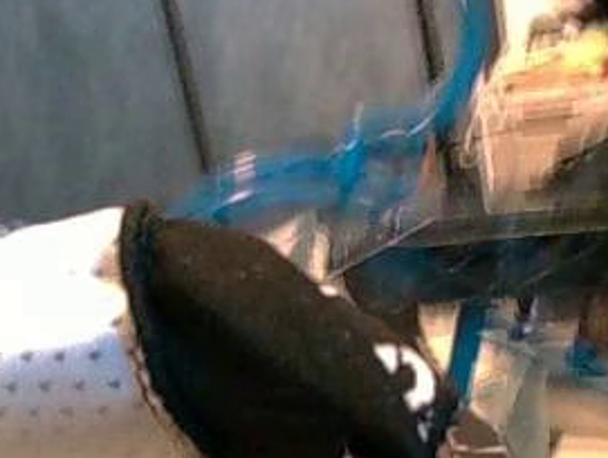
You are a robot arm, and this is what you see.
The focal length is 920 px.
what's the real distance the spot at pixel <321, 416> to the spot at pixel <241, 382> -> 9 millimetres
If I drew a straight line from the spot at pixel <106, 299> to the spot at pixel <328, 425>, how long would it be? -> 27 millimetres
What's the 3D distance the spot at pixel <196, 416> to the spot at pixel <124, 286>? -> 15 millimetres
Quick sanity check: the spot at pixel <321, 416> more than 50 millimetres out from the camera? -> yes
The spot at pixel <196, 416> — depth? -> 93 millimetres
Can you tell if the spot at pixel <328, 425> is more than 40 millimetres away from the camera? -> yes
